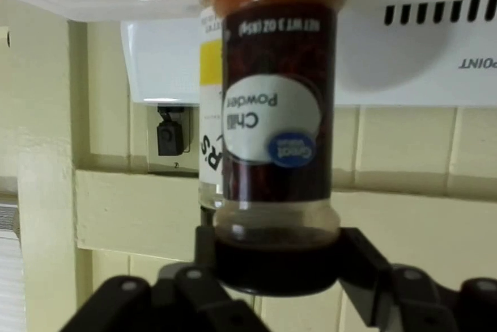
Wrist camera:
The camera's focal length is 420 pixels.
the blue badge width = 0.017 m.
